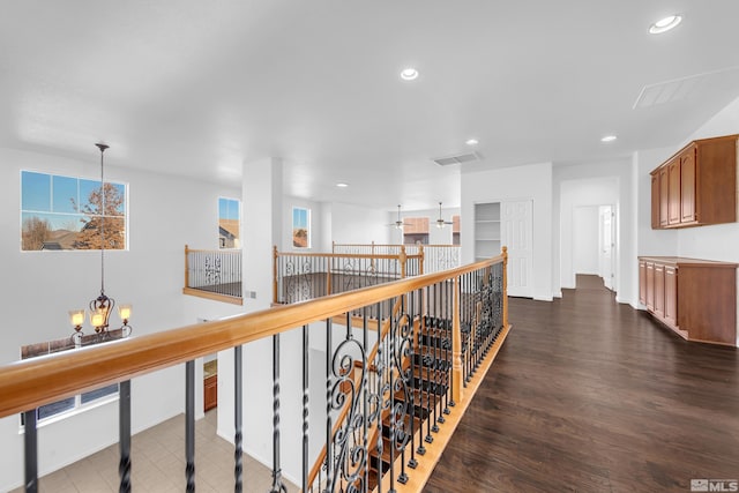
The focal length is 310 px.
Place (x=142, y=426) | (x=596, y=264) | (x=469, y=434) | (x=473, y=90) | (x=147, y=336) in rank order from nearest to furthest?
1. (x=147, y=336)
2. (x=469, y=434)
3. (x=473, y=90)
4. (x=142, y=426)
5. (x=596, y=264)

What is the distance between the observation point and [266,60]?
2650mm

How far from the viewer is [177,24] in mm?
2223

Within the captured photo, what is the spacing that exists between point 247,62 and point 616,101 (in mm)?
3828

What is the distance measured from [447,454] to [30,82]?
187 inches

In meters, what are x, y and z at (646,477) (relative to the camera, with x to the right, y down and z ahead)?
(1.47, 1.23, 1.64)

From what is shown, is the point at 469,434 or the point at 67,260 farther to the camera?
the point at 67,260

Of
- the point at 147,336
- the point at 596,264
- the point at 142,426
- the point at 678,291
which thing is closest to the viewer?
the point at 147,336

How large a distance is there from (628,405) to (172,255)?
25.6 feet

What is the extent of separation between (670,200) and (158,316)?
30.7 feet

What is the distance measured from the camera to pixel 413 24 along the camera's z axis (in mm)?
2230

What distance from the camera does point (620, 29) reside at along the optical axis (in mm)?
2291

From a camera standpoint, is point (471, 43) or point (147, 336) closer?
point (147, 336)

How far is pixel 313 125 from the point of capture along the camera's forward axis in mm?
4051

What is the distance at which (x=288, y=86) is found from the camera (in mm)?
3055

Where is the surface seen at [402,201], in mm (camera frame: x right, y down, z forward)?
(1176, -1610, 11031)

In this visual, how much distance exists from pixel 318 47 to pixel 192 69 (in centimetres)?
120

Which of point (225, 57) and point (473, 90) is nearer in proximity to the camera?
point (225, 57)

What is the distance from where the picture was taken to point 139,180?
20.5 ft

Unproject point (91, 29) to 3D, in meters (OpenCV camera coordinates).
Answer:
(-2.03, -1.59, 2.26)

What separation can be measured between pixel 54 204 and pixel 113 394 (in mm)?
3702

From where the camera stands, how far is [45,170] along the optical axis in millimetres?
5145

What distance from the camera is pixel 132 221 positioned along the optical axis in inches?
242
